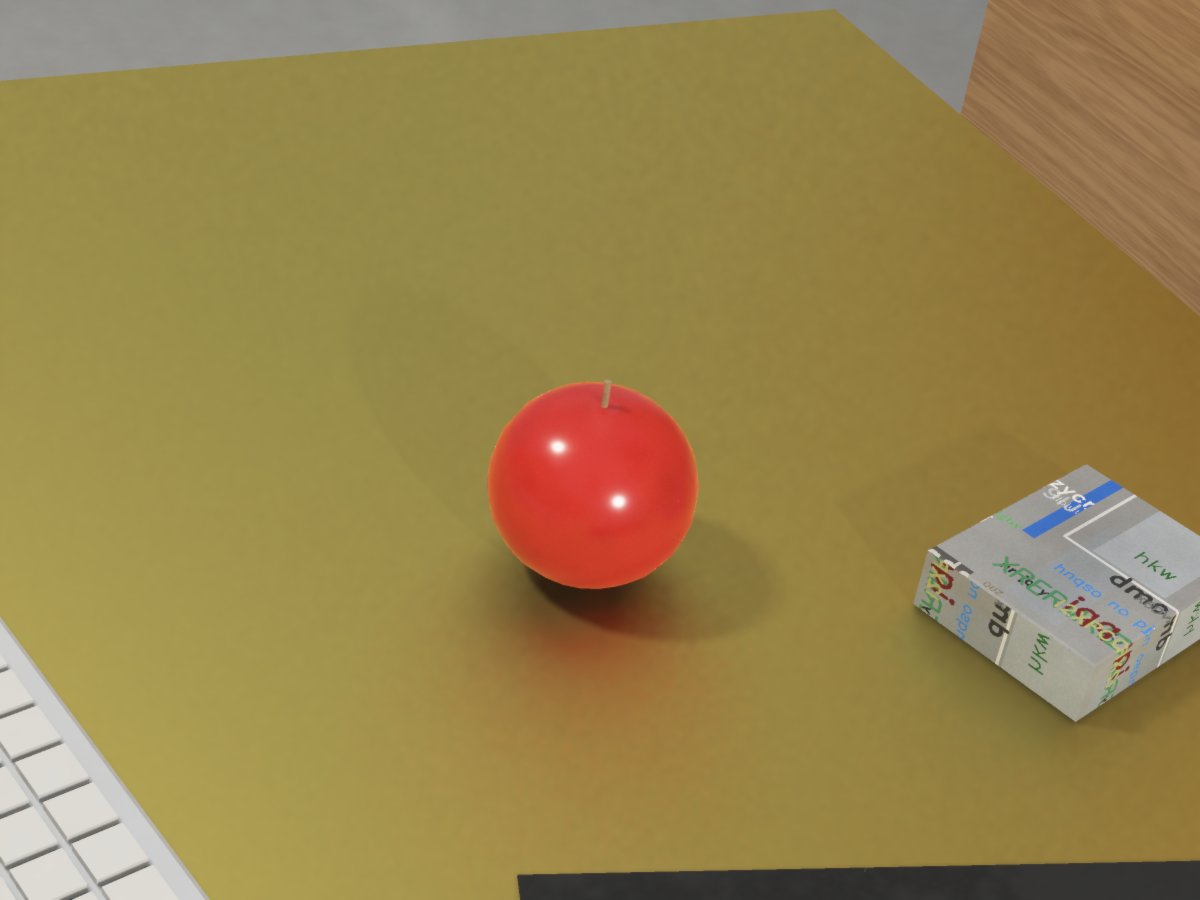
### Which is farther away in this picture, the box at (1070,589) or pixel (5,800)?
I think the box at (1070,589).

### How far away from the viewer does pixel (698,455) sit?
Close to 805 millimetres.

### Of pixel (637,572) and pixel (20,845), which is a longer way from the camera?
That's pixel (637,572).

